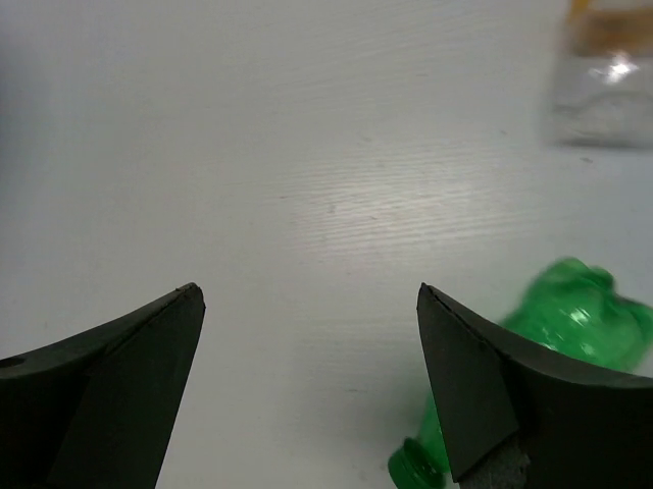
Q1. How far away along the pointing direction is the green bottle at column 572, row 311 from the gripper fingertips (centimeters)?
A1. 2.1cm

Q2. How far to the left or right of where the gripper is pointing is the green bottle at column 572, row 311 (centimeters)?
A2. 12.9cm right

